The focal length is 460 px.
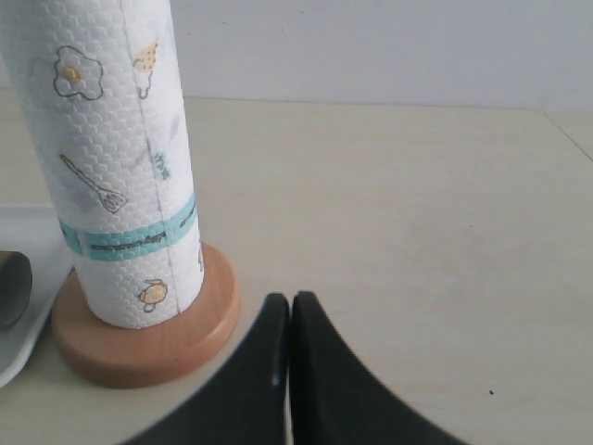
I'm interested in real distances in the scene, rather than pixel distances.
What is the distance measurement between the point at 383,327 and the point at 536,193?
0.865 feet

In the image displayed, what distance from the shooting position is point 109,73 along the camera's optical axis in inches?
7.66

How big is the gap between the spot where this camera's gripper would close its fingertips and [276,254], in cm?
27.7

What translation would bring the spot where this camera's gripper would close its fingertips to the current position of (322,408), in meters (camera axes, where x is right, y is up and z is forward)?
(0.005, 0.002, -0.052)

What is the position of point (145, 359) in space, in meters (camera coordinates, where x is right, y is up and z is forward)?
(-0.093, -0.097, 0.286)

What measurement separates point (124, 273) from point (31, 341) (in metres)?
0.10

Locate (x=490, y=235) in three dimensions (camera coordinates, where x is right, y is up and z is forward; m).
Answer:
(0.181, -0.029, 0.427)

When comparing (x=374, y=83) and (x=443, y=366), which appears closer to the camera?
(x=443, y=366)

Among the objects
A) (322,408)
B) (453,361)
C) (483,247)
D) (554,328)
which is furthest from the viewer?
(483,247)

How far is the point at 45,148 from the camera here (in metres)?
0.21

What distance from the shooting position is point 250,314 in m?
0.34

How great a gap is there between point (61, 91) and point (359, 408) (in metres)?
0.18

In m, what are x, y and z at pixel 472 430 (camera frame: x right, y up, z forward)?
(0.105, -0.135, 0.274)

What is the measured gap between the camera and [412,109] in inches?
25.83

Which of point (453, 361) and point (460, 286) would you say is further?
point (460, 286)

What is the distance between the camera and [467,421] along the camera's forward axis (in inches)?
10.94

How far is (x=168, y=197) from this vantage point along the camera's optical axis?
0.25 m

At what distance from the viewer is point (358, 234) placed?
421 mm

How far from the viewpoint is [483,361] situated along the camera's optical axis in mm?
314

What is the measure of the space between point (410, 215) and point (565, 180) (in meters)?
0.20

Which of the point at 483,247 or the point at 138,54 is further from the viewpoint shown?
the point at 483,247

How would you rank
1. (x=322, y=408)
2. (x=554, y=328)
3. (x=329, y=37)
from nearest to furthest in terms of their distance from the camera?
(x=322, y=408)
(x=554, y=328)
(x=329, y=37)

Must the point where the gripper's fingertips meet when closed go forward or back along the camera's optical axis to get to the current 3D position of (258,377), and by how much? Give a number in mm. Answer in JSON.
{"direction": "back", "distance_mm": 43}

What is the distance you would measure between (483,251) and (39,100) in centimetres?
35.7

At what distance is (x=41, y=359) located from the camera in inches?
12.01

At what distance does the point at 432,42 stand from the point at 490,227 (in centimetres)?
29.1

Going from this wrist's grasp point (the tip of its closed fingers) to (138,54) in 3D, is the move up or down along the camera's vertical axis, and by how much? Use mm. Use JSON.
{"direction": "up", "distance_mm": 96}
